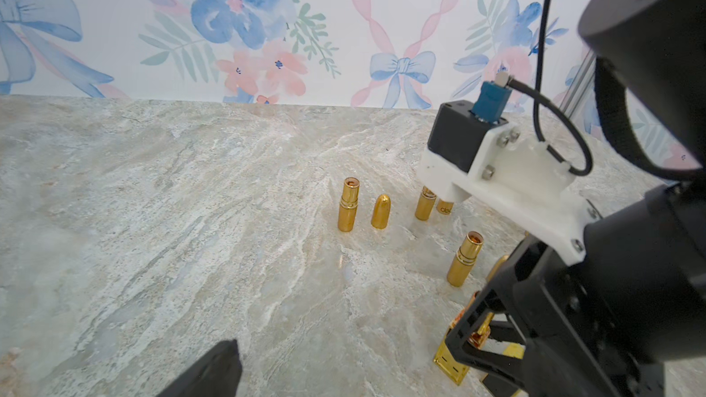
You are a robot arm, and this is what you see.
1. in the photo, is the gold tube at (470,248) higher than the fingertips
Yes.
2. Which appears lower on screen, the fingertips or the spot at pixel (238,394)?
The spot at pixel (238,394) is lower in the shot.
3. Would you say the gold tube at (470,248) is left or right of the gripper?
I'm going with right.
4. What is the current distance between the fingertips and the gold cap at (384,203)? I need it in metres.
Distance is 0.244 m.
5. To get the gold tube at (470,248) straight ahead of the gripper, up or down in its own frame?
Go down.
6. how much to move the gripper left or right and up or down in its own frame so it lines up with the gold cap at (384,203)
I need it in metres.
Move 0.002 m right and 0.087 m down.
